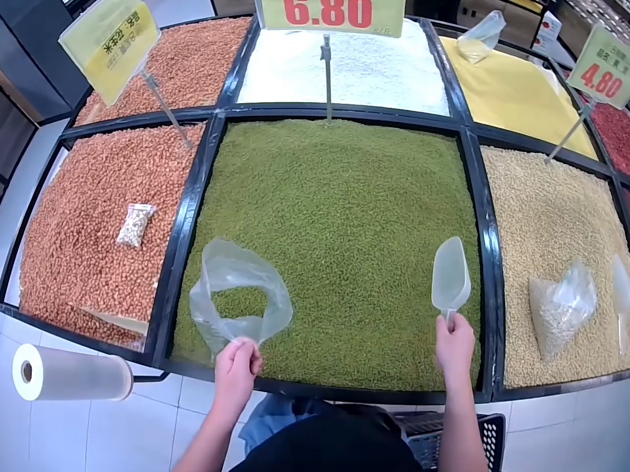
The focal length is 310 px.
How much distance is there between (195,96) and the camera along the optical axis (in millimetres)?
984

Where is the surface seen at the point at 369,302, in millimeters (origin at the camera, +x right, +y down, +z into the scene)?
(117, 139, 645)

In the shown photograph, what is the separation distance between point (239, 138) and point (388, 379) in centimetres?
76.9

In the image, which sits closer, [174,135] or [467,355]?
[467,355]

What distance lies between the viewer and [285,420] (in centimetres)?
60.3

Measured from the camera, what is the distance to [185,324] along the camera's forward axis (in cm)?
66.3

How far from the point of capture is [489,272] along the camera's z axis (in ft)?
2.23

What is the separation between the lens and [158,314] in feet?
2.14

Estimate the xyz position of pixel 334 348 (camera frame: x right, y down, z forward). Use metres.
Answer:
(0.047, 0.238, 0.637)

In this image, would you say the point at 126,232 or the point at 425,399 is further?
the point at 126,232

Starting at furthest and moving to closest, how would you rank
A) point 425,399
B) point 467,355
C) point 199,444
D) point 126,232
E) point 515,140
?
1. point 515,140
2. point 126,232
3. point 425,399
4. point 467,355
5. point 199,444

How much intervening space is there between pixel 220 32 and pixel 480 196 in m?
1.22

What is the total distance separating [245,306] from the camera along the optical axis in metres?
0.63

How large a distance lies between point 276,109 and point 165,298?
643 mm

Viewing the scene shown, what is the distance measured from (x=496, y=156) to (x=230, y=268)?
2.848ft

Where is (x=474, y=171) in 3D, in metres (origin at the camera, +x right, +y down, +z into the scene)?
(0.455, -0.186, 0.791)

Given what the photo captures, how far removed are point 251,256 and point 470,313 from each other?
1.730 feet

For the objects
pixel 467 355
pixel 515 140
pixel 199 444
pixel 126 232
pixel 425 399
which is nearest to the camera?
pixel 199 444

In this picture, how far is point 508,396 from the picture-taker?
55.8 cm

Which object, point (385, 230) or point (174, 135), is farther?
point (174, 135)

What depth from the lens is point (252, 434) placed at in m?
0.59

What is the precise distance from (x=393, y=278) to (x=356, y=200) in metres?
0.19

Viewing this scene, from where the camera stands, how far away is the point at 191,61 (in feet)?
3.37
